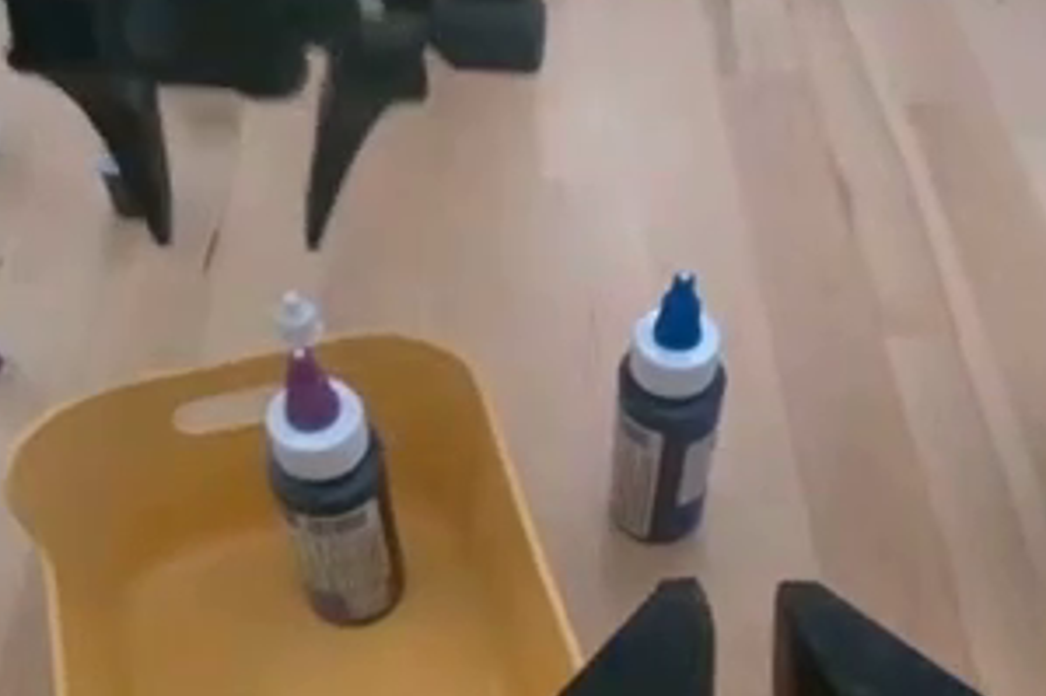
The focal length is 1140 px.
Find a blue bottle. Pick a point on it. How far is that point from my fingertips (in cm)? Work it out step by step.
Where the fingertips would meet: pixel (729, 655), depth ≈ 10.9 cm
Blue bottle: pixel (673, 365), depth ≈ 34.8 cm
Ahead = object depth - fingertip depth = 34.8 - 10.9 = 23.9 cm
Right of the fingertips ≈ 0.6 cm
Down from the fingertips ≈ -4.8 cm
Straight-line distance = √(ahead² + right² + down²) = √(23.9² + 0.6² + (-4.8)²) = 24.4 cm
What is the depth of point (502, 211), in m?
0.52
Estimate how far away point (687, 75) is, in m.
0.59
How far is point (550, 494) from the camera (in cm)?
43.0
